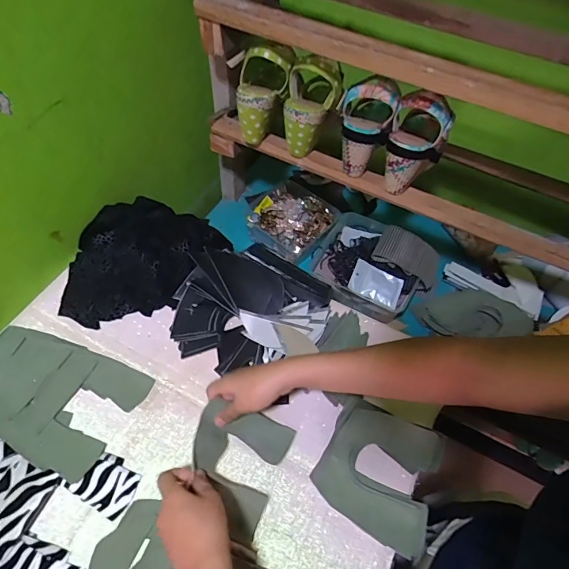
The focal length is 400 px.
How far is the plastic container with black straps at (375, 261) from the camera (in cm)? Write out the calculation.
Endpoints: (323, 241), (428, 293)
True span ≈ 23.4 cm
Apparent span = √((428 − 323)² + (293 − 241)²) = 117 px
Depth = focal length × true span / apparent span = 400 × 23.4 / 117 = 80.0 cm
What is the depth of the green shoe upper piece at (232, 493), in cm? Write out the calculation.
Endpoints: (278, 422), (231, 539)
True span ≈ 15.4 cm
Apparent span = √((278 − 231)² + (539 − 422)²) = 126 px
Depth = focal length × true span / apparent span = 400 × 15.4 / 126 = 48.9 cm
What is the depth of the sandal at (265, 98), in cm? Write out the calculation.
Endpoints: (274, 44), (248, 145)
True span ≈ 16.5 cm
Apparent span = √((274 − 248)² + (145 − 44)²) = 104 px
Depth = focal length × true span / apparent span = 400 × 16.5 / 104 = 63.5 cm
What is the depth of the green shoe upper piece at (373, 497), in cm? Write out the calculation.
Endpoints: (311, 471), (427, 526)
True span ≈ 16.3 cm
Apparent span = √((427 − 311)² + (526 − 471)²) = 128 px
Depth = focal length × true span / apparent span = 400 × 16.3 / 128 = 50.9 cm
